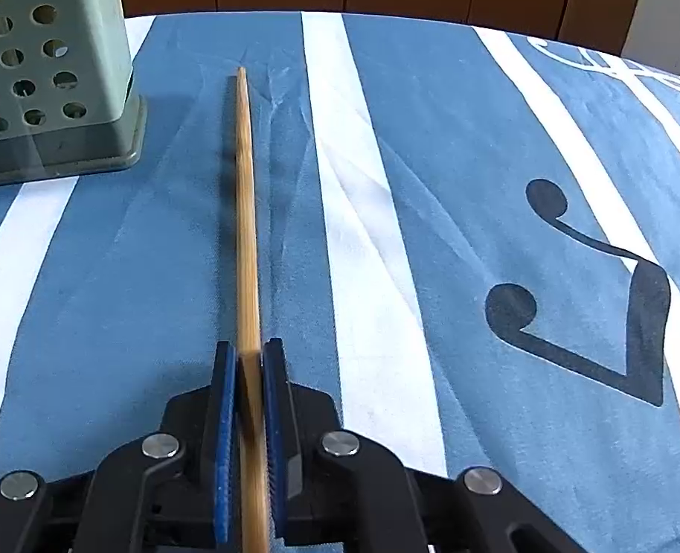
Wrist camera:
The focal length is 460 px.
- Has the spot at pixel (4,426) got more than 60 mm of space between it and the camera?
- yes
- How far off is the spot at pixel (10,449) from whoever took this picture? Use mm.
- roughly 100 mm
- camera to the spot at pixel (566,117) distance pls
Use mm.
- roughly 239 mm
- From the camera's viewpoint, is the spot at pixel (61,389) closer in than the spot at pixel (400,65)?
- yes
